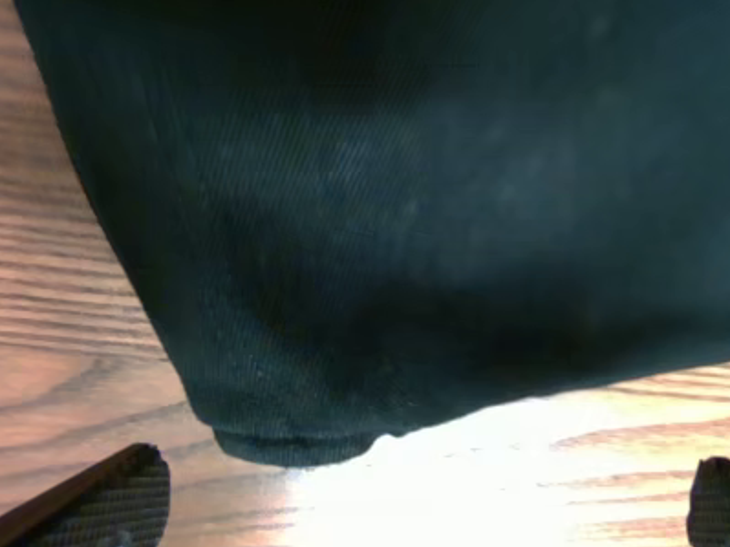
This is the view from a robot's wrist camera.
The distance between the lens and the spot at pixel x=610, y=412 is thirteen centimetres.
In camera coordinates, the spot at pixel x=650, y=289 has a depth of eleven centimetres.
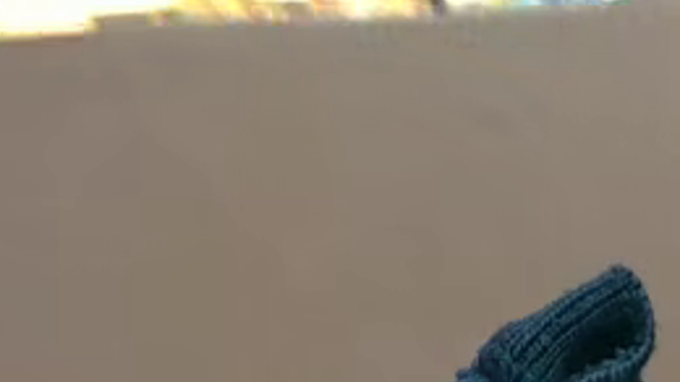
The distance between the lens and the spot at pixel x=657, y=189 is forty-two centimetres.
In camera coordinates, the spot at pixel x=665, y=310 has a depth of forty-four centimetres.
